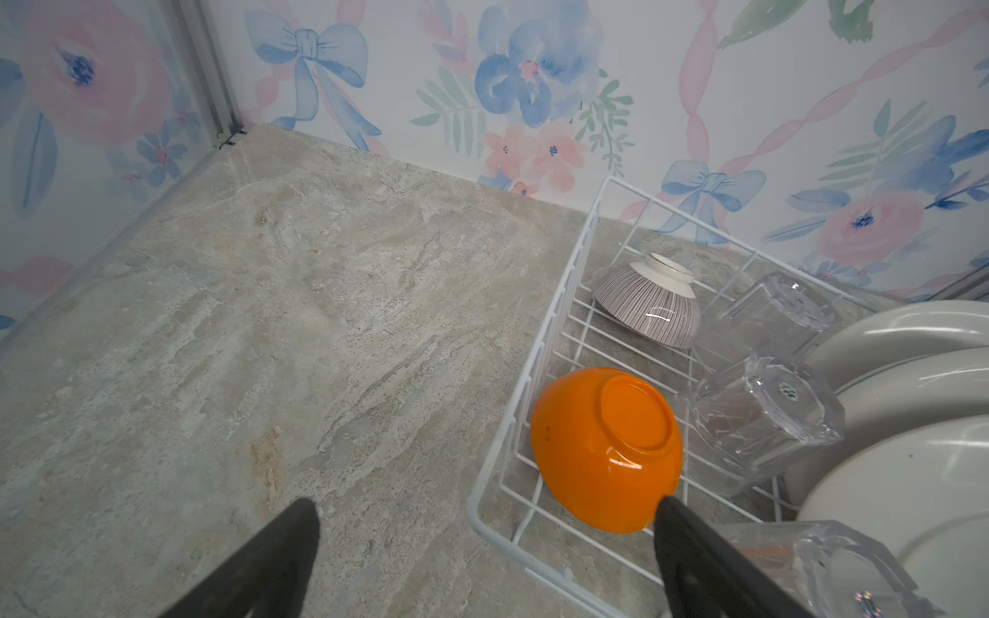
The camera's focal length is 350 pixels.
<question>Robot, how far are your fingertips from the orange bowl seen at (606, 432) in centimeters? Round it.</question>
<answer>16 cm.</answer>
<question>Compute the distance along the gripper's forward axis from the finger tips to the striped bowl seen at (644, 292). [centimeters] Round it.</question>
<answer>25 cm.</answer>
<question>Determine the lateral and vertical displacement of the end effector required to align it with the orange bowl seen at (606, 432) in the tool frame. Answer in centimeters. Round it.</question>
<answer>Right: 8 cm, down: 8 cm.</answer>
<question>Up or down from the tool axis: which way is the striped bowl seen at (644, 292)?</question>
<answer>Down.</answer>
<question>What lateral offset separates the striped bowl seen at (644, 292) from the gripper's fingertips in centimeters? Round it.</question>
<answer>Right: 16 cm.</answer>
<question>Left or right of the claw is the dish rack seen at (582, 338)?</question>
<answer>Right.</answer>
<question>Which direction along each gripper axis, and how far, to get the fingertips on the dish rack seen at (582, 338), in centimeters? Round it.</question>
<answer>Right: 11 cm, down: 10 cm, forward: 26 cm.</answer>
